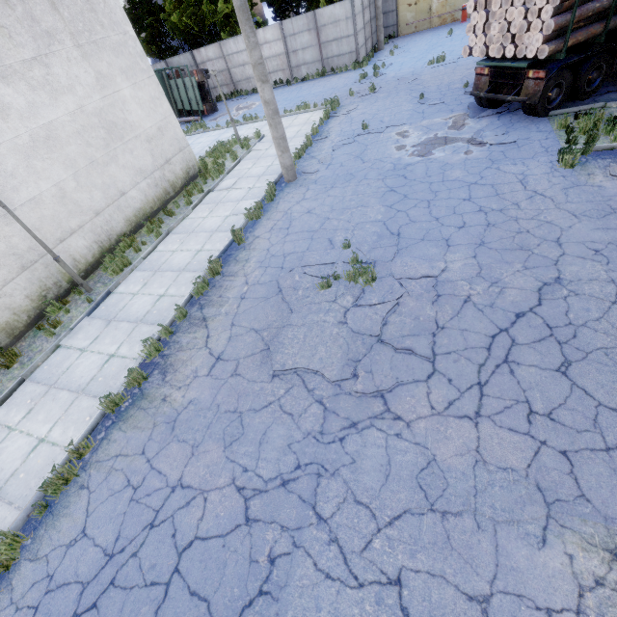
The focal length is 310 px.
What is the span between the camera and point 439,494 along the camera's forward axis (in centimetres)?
388

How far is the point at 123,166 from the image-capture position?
11.2 meters

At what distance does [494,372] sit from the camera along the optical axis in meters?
4.77

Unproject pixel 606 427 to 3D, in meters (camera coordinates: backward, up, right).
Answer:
(-3.93, -1.52, 3.80)

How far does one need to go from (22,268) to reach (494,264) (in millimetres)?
12053

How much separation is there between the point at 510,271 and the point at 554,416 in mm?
2983

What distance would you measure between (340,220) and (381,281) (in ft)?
9.72

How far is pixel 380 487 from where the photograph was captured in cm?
409

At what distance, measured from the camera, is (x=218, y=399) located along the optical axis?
5.67m

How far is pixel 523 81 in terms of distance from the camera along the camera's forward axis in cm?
980

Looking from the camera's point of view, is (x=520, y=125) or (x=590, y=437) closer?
(x=590, y=437)

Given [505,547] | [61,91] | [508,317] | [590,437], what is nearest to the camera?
[505,547]

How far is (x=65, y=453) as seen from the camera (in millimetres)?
5512

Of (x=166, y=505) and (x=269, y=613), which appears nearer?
(x=269, y=613)

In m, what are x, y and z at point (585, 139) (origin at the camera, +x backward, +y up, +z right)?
(-8.32, 4.56, 7.48)

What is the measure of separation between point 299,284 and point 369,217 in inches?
122

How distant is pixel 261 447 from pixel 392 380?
2.36 m

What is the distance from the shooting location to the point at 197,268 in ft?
29.6

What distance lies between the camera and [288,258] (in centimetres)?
821

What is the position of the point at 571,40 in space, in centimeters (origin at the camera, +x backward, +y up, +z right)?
(-858, 744, 730)

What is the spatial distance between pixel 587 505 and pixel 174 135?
1639 centimetres

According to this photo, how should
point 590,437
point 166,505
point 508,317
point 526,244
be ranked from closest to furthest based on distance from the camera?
point 590,437, point 166,505, point 508,317, point 526,244

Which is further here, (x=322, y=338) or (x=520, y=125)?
(x=520, y=125)
